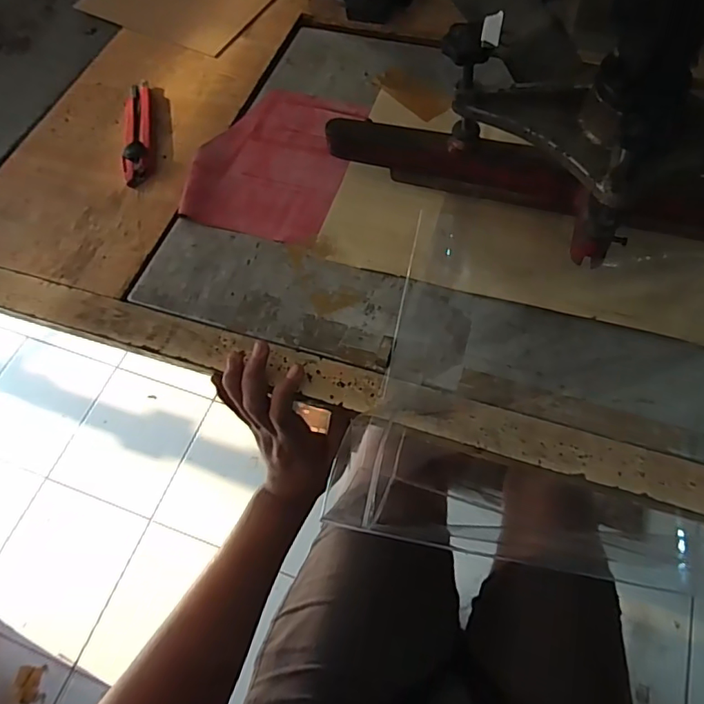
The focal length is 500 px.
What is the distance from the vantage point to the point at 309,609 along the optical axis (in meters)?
0.583

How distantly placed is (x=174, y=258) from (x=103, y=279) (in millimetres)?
67

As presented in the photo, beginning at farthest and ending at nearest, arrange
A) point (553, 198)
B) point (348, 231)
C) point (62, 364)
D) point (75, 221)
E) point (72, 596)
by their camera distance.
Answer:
point (62, 364) → point (72, 596) → point (75, 221) → point (348, 231) → point (553, 198)

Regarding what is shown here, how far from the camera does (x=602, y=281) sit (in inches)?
15.66

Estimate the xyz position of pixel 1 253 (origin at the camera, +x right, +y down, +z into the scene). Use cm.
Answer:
(-33.0, -10.2, 52.2)

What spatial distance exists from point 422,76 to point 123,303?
392 millimetres

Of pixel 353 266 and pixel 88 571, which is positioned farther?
pixel 88 571

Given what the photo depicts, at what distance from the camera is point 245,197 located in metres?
0.500

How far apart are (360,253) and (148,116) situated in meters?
0.306

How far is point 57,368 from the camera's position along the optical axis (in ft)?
4.981

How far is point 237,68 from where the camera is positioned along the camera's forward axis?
1.902 feet

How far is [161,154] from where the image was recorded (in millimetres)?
538

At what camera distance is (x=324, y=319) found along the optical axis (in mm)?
437

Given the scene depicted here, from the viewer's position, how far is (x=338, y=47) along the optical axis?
0.571 m

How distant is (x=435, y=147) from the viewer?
41.8 centimetres

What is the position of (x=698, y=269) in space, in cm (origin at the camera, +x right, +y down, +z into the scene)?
(29.0, -7.1, 38.1)

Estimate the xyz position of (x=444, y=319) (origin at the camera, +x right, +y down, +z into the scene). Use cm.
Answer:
(8.0, -3.2, 41.8)

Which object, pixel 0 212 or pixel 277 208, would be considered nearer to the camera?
pixel 277 208

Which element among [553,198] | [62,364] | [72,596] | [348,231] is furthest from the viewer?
[62,364]

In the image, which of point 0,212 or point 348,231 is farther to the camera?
point 0,212

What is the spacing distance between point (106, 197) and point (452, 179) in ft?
1.140

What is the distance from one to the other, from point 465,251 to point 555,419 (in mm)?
161

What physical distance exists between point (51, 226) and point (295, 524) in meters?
0.378
